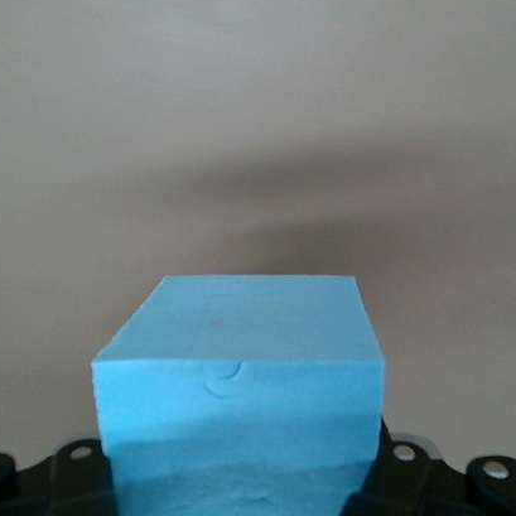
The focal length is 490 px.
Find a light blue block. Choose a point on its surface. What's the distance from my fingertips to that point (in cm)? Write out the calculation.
Where the fingertips would meet: pixel (257, 403), depth ≈ 16.4 cm
Light blue block: pixel (237, 377), depth ≈ 10.7 cm
Forward = object depth - fingertip depth = 10.7 - 16.4 = -5.7 cm
Right of the fingertips ≈ -0.1 cm
Down from the fingertips ≈ -2.7 cm
Total distance = √(forward² + right² + down²) = √((-5.7)² + (-0.1)² + (-2.7)²) = 6.3 cm
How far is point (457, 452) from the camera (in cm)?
39.0
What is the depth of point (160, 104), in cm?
30.0
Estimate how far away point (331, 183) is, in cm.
32.1
